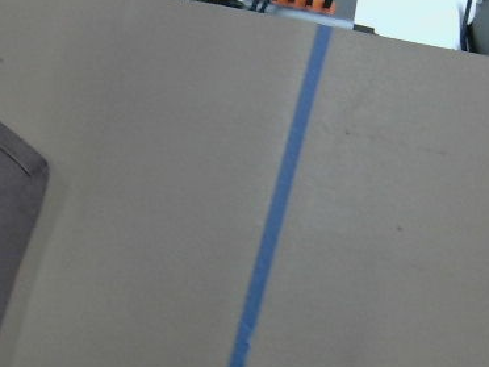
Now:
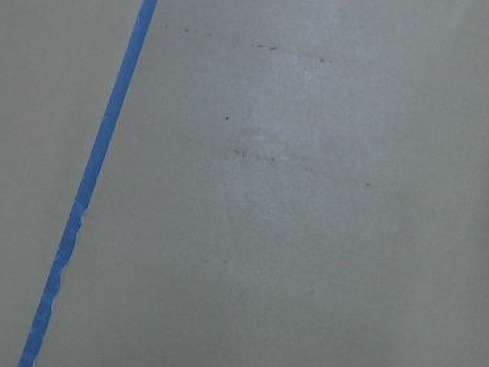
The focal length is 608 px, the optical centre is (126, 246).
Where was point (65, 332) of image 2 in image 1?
out of view
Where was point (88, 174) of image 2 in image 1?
[253, 291]
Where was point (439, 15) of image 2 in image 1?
out of view
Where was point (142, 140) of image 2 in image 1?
[309, 253]
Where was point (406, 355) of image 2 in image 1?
out of view
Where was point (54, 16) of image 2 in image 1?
[202, 118]
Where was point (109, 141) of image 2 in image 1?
[273, 255]
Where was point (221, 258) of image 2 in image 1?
out of view
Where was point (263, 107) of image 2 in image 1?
[437, 217]
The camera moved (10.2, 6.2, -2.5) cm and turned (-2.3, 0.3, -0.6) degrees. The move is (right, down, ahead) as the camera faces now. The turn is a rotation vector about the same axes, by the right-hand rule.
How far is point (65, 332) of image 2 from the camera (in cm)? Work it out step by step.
In image 1: out of view, so can't triangulate
Estimated depth ≈ 38.1 cm
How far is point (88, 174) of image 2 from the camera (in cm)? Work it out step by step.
In image 1: (253, 291)
Lens distortion: small
Without the rotation = (253, 291) rotated by (2.3, -0.3, 0.6) degrees = (249, 268)
Parallax in x = 249 - 88 = 161 px
Pixels from centre = 249 - 126 = 123 px
Depth = (focal length · move right - pixels from centre · move ahead) / parallax = (608 · 10.2 - 123 · (-2.5)) / 161 = (6201.6 - (-307.5)) / 161 = 6509.1 / 161 = 40.4 cm
